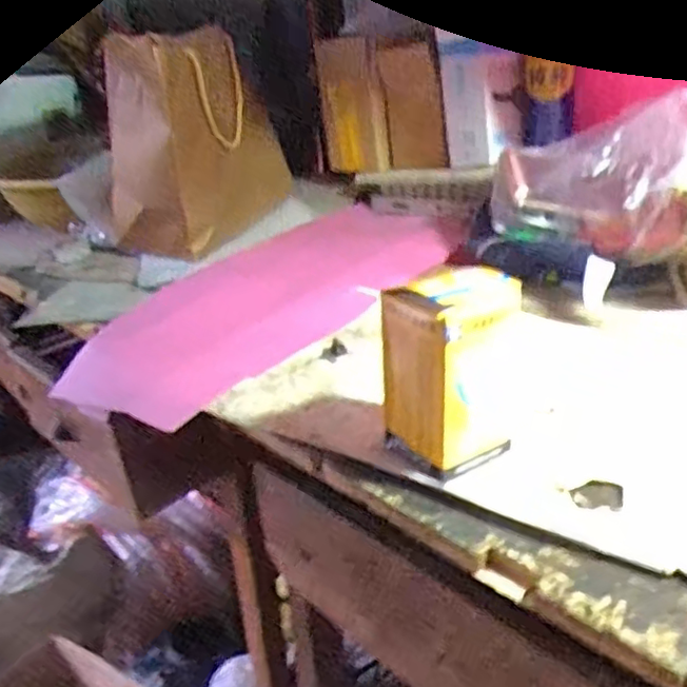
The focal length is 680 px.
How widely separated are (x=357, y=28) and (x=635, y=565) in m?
0.810

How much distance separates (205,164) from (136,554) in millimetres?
751

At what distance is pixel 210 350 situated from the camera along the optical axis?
28.98 inches

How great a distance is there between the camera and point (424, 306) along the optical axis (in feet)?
1.346

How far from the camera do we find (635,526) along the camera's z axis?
0.400 metres

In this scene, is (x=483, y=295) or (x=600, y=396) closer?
(x=483, y=295)

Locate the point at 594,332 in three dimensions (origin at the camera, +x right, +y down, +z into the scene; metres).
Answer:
(0.236, -0.010, 0.640)

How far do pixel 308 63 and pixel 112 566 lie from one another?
94.7 cm

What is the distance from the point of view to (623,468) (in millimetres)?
452

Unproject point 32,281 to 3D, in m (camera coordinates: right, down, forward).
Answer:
(-0.422, -0.084, 0.925)

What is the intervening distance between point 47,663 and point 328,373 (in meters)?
0.742

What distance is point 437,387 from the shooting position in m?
0.427

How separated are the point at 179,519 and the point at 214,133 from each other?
2.230 ft

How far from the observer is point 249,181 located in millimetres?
1020

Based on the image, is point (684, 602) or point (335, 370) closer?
point (684, 602)

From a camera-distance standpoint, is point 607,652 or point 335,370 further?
point 335,370

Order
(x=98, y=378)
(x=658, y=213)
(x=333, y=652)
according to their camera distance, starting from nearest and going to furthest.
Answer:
1. (x=658, y=213)
2. (x=98, y=378)
3. (x=333, y=652)

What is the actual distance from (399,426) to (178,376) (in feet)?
1.087

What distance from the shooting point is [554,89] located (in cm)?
86.9

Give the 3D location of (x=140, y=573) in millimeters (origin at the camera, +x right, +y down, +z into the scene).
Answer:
(-385, 437, 1295)

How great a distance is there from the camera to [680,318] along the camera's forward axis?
0.637m

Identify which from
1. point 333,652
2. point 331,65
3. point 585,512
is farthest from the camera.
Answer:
point 331,65

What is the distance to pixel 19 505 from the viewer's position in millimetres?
1398
